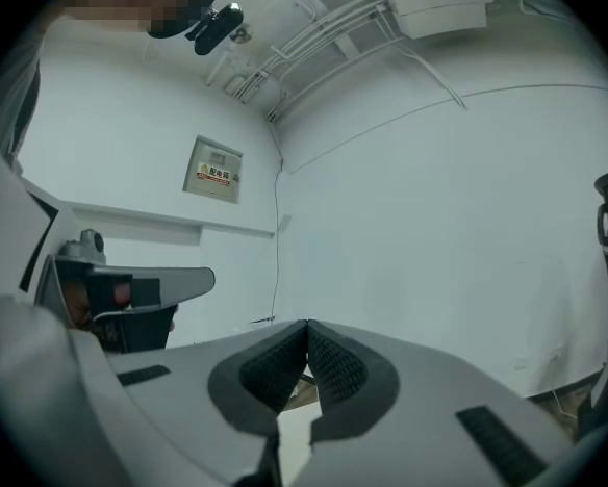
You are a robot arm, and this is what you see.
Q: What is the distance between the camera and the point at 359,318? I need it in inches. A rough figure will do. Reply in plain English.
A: The point at 359,318 sits 37 in from the camera.
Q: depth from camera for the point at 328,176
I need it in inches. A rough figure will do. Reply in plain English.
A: Looking through the camera, the point at 328,176 is about 48 in away.
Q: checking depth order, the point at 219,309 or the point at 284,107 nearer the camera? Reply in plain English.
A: Of the point at 219,309 and the point at 284,107, the one in front from the camera's view is the point at 219,309.
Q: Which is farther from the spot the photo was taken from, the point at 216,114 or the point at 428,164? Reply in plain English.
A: Comparing how far the point at 216,114 and the point at 428,164 are from the camera, the farther is the point at 216,114.
